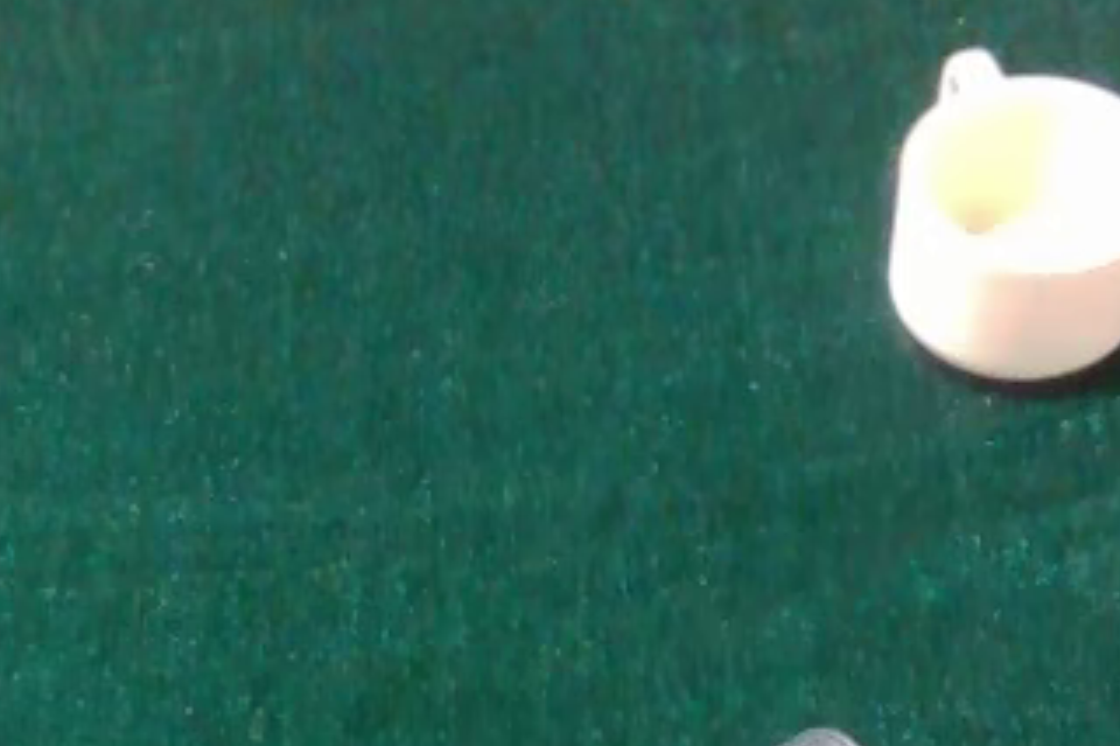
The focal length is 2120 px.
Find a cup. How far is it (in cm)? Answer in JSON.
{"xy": [1034, 176], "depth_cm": 47.3}
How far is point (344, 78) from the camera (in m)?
0.542
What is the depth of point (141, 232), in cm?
52.0
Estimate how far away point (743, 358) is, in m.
0.477
